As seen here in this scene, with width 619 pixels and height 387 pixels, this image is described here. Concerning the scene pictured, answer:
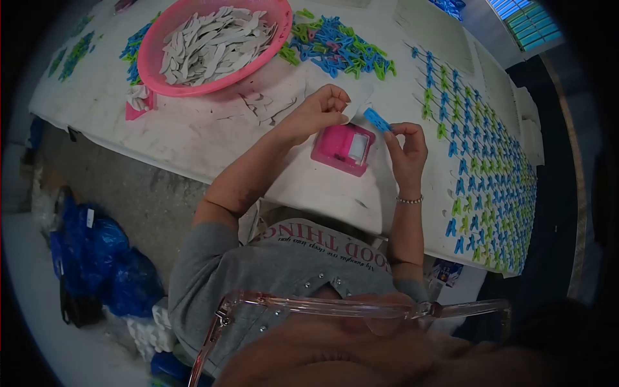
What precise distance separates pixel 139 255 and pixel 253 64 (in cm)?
163.1

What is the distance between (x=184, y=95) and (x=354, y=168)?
1.156ft

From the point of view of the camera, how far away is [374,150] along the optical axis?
41.7 cm

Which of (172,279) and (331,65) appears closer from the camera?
(172,279)

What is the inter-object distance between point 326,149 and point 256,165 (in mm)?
139

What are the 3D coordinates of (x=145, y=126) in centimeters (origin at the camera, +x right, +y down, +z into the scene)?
(-40.2, -18.1, 35.2)

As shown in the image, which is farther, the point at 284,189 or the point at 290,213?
the point at 290,213

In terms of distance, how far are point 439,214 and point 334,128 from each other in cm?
36.7

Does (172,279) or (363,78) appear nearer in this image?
(172,279)

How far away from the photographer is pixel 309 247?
27.4 cm

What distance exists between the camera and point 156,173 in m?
1.098

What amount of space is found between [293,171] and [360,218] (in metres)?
0.174

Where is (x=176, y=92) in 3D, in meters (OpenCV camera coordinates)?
(-0.230, -0.191, 0.262)

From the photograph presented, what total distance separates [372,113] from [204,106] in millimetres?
351

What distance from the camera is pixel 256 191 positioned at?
354mm

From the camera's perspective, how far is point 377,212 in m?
0.423

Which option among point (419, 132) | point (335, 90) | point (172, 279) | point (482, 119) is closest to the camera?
point (172, 279)

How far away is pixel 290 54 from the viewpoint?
374 mm

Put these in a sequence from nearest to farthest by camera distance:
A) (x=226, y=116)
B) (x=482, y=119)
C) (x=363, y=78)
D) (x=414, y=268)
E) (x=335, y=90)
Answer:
(x=335, y=90) < (x=414, y=268) < (x=226, y=116) < (x=363, y=78) < (x=482, y=119)

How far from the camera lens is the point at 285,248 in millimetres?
264

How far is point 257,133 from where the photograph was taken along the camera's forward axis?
1.275ft

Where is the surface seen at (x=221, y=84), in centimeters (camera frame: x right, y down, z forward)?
(-14.5, -19.7, 27.9)

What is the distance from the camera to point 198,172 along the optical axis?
381mm
